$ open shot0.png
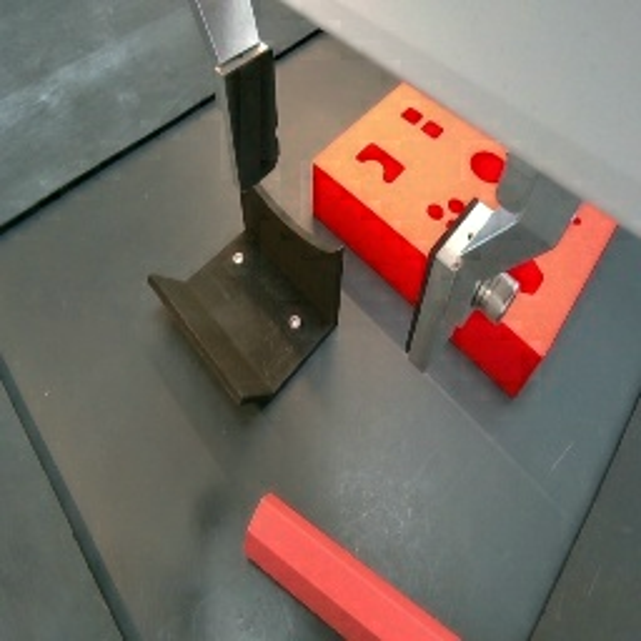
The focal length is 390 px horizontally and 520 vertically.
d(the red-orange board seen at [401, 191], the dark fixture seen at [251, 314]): 155 mm
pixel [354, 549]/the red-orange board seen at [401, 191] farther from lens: the red-orange board seen at [401, 191]
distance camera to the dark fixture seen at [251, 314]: 339 mm
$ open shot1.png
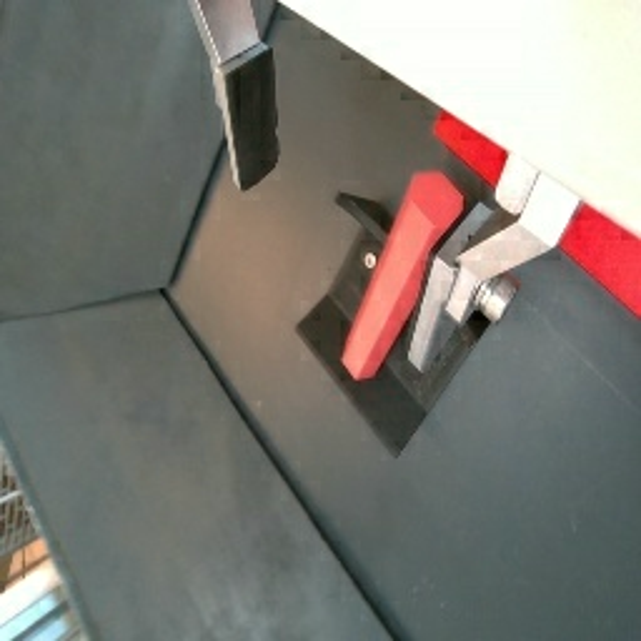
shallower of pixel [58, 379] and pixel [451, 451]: pixel [451, 451]
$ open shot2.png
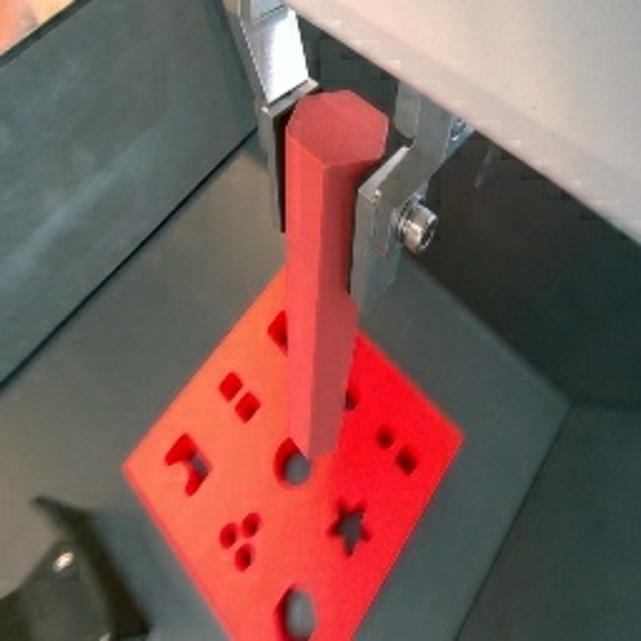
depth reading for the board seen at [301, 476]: 393 mm
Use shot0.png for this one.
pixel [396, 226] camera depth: 327 mm
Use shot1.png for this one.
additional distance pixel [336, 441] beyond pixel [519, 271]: 94 mm
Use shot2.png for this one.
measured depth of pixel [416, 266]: 486 mm
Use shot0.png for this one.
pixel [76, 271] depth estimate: 367 mm
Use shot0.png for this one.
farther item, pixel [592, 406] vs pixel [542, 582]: pixel [592, 406]
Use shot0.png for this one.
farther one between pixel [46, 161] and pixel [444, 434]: pixel [46, 161]
